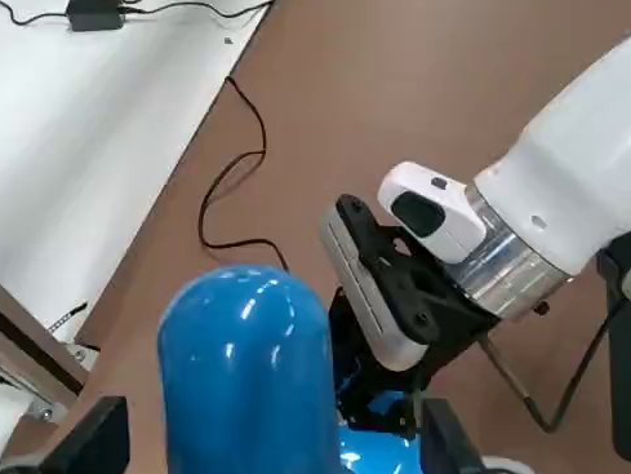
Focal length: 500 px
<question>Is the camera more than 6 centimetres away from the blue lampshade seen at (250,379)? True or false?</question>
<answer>True</answer>
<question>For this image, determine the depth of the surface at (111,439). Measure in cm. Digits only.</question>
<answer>12.8</answer>
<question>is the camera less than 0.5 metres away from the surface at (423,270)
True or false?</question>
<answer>True</answer>
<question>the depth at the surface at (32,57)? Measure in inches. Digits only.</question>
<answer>31.1</answer>
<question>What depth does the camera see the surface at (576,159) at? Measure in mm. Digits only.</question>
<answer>266</answer>
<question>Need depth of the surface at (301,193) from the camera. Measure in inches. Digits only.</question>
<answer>24.2</answer>
